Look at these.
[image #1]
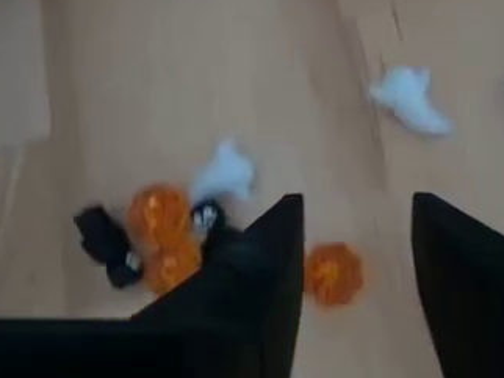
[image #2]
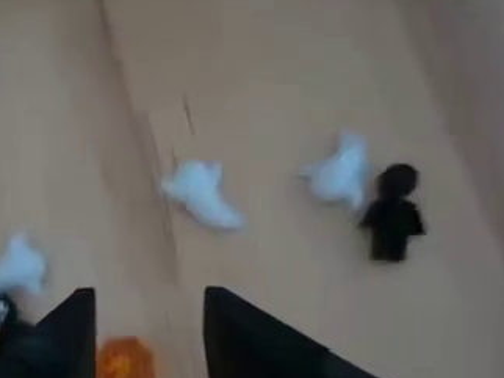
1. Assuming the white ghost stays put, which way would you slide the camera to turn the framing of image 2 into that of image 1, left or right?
left
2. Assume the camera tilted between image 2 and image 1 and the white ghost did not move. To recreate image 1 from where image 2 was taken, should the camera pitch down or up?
down
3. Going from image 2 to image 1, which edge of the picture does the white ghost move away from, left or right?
left
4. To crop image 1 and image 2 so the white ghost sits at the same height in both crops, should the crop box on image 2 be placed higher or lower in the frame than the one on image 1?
lower
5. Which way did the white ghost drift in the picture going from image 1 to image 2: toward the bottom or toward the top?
toward the bottom
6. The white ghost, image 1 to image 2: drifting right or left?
left
